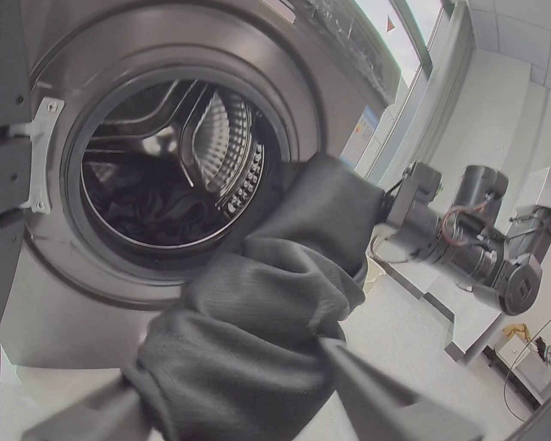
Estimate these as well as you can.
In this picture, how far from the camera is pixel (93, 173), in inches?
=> 16.0 in
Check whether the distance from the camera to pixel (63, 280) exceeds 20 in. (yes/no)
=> no
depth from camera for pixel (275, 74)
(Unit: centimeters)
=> 25.6 cm
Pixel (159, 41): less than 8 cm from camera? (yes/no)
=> no
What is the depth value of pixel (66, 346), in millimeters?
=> 261 mm
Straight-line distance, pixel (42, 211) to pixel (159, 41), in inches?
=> 9.0 in
